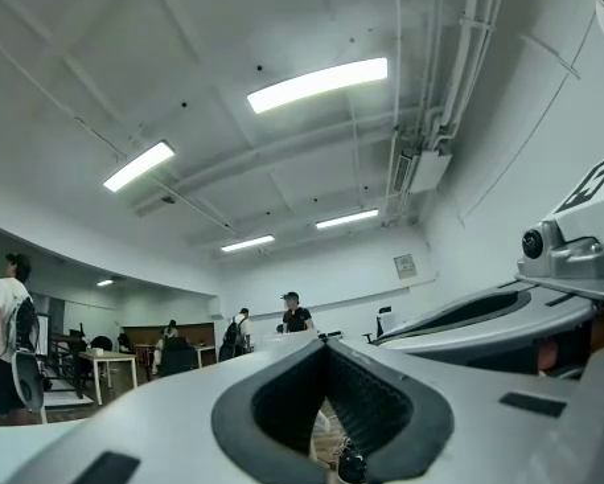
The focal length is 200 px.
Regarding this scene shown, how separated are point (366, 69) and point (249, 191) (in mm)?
2749

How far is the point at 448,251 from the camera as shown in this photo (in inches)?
130.37

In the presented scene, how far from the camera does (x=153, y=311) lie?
5030mm

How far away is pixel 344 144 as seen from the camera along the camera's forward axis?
2.56 metres

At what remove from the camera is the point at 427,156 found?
2.23 m

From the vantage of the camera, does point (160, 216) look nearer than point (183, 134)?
No

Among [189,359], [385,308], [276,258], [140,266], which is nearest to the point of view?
[189,359]

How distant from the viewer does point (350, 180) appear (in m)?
3.55

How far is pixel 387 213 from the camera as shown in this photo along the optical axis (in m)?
4.31

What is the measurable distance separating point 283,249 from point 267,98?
3.95m

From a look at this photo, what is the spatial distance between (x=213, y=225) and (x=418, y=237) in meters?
4.86

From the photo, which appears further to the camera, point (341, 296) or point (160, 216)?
point (341, 296)

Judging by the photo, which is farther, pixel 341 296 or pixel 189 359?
pixel 341 296

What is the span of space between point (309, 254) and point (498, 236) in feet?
12.65

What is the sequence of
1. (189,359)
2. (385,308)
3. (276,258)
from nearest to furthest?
(189,359)
(385,308)
(276,258)

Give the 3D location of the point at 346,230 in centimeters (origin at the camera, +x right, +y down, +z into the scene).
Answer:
(108.3, -27.5, 471.5)

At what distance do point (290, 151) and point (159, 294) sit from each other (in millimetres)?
5588

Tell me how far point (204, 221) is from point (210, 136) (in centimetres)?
208.5

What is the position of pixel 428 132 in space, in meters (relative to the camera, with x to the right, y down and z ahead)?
(1.552, -1.375, 2.011)

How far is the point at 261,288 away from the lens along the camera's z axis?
4.93 m

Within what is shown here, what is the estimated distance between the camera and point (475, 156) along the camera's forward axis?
6.441 ft

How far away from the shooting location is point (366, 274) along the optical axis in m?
4.48

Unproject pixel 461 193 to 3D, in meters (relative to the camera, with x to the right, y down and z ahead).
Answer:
(2.470, -0.766, 2.501)
